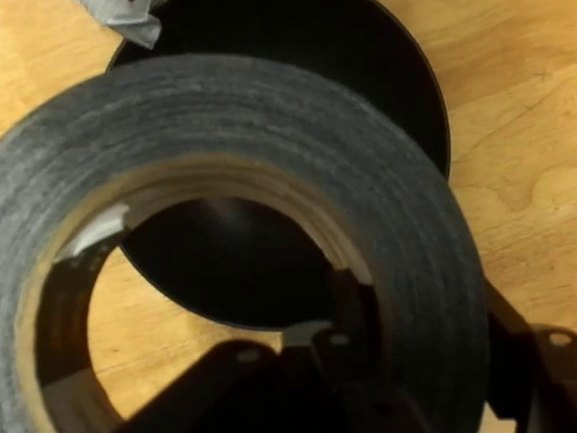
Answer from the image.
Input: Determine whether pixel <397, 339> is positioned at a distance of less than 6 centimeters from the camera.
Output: No
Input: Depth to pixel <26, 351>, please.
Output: Roughly 14.1 centimeters
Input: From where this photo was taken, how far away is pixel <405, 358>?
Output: Roughly 14.1 centimeters
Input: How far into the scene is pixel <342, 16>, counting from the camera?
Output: Roughly 31.4 centimeters
